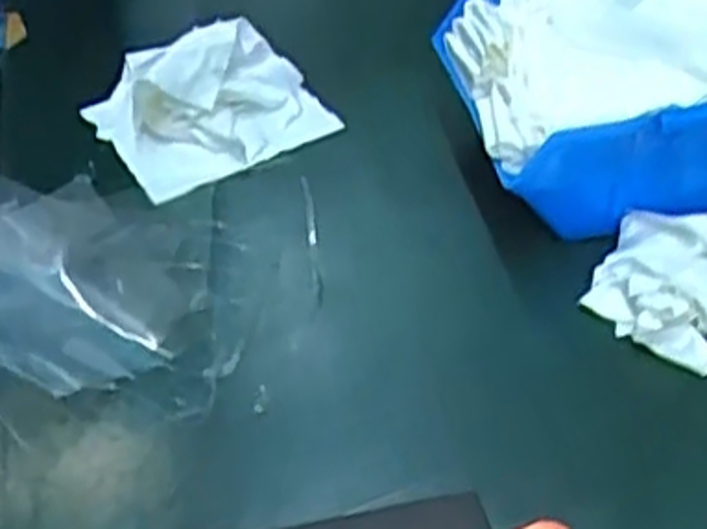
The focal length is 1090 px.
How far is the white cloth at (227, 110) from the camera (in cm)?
54.9
